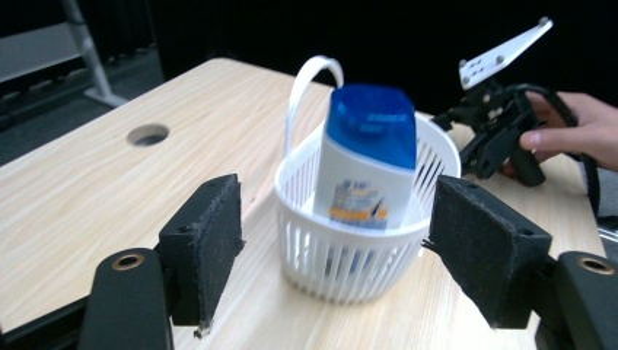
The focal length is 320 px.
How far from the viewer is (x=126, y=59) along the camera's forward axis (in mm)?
2026

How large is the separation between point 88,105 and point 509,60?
6.114 feet

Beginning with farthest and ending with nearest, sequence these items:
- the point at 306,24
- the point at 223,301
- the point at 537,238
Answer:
the point at 306,24 > the point at 223,301 > the point at 537,238

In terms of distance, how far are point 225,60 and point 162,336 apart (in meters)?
0.589

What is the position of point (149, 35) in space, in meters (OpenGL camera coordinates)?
(-1.086, 0.948, -2.135)

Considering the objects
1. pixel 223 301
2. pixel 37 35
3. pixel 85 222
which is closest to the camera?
pixel 223 301

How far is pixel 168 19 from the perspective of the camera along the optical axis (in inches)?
54.13

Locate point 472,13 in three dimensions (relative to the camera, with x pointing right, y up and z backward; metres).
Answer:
(0.486, 0.479, -0.932)

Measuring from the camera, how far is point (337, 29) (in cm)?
117.1

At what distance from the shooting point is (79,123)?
1.483 metres

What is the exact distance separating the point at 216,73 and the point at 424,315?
471mm

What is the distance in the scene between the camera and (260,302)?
25.0 centimetres

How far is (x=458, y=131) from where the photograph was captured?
45.4 centimetres

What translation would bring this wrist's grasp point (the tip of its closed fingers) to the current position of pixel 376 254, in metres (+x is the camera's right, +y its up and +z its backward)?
(0.033, -0.042, -0.085)

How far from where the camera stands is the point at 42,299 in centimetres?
23.8

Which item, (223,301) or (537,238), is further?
(223,301)

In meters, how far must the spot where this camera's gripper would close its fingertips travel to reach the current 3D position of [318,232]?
0.084

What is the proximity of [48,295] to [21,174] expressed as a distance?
16.7cm

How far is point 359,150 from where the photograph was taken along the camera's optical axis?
0.583 ft

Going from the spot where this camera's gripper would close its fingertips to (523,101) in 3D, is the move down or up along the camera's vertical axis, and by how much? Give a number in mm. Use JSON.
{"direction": "up", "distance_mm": 81}

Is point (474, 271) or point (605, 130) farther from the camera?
point (605, 130)

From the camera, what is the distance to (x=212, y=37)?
1439 millimetres

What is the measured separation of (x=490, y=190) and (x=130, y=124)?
45.7 cm

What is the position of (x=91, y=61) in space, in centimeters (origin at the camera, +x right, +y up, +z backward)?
(-104.4, 54.2, -150.2)

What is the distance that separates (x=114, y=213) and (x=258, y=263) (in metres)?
0.152

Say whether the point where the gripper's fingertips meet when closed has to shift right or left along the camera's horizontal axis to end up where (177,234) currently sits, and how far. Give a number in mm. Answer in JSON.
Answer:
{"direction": "left", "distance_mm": 37}
